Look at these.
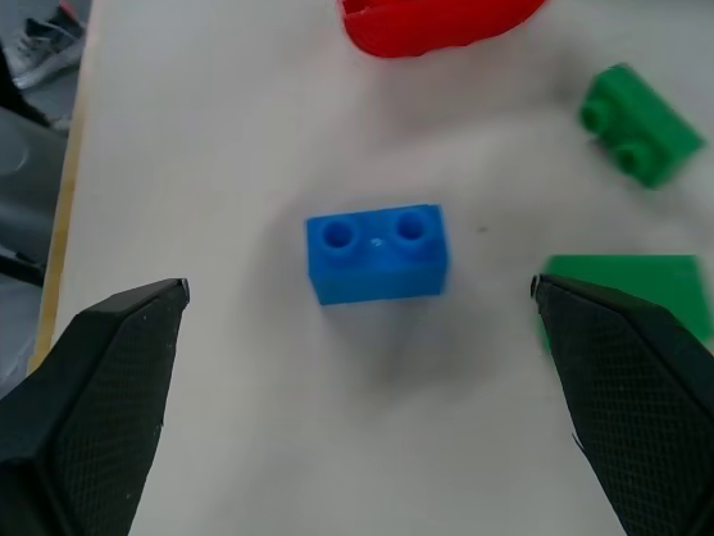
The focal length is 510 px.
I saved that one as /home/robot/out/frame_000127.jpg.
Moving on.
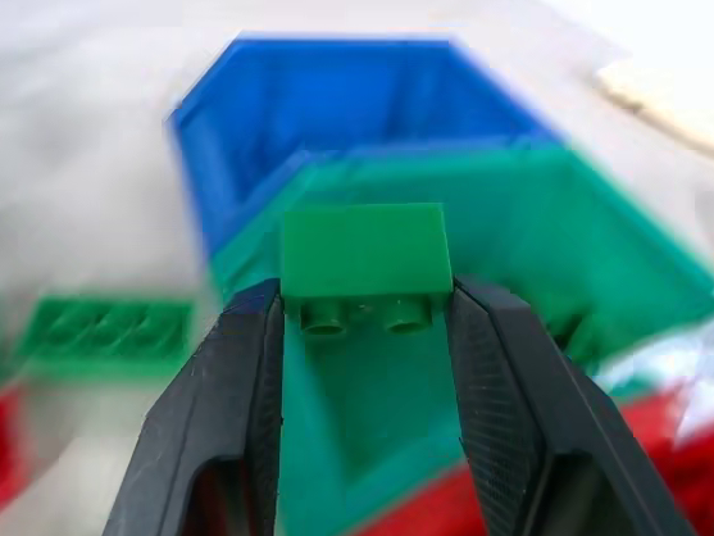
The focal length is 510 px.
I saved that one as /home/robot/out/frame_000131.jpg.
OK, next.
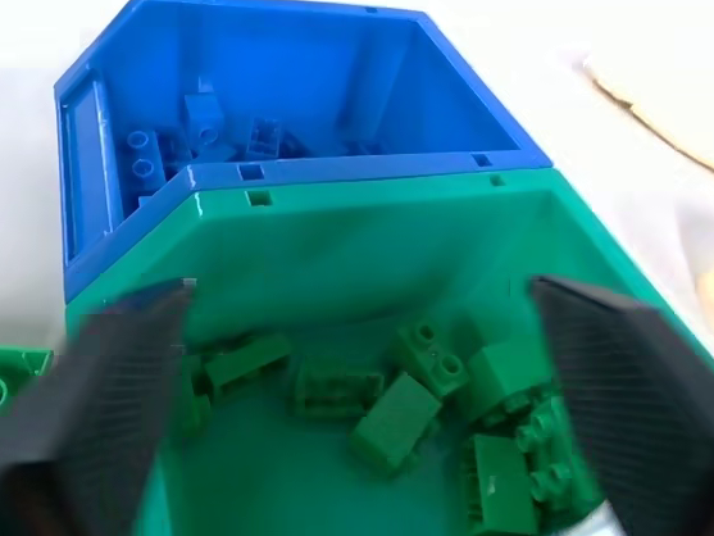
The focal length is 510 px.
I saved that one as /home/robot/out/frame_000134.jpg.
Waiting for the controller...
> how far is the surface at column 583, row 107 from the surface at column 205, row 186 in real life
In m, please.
0.394 m
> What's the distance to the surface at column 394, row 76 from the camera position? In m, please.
0.267 m
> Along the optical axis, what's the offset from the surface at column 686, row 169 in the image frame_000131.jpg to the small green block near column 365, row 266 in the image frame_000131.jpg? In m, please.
-0.340 m
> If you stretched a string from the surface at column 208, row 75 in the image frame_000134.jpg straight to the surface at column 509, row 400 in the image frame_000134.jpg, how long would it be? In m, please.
0.187 m
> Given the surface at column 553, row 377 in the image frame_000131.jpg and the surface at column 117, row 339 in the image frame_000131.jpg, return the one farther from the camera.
the surface at column 117, row 339 in the image frame_000131.jpg
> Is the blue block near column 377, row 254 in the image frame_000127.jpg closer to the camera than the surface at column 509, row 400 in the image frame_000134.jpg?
yep
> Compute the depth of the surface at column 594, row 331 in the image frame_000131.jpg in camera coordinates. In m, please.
0.232 m
